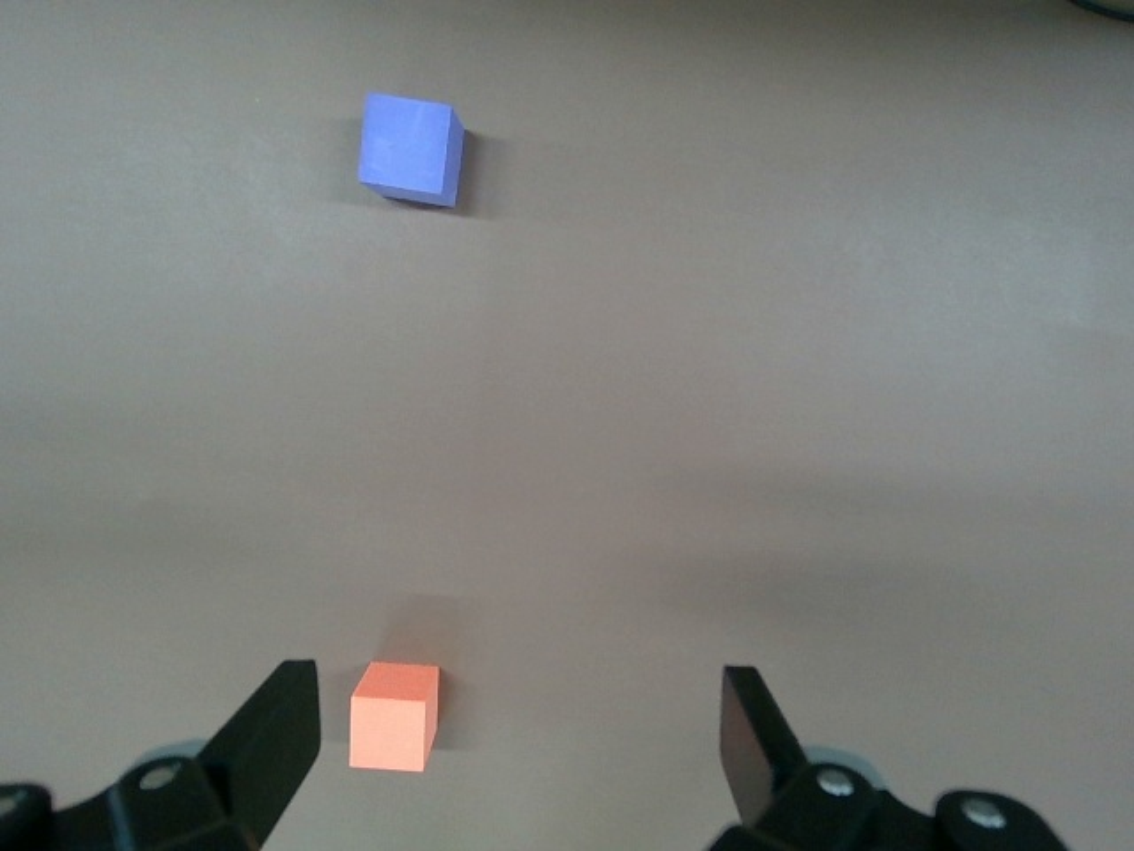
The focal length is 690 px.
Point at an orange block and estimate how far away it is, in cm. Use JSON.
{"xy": [396, 695], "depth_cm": 55.3}
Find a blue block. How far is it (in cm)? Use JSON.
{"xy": [411, 137], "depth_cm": 47.2}
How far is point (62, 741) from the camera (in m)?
0.608
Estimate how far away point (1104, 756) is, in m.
0.625
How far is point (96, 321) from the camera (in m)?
0.545
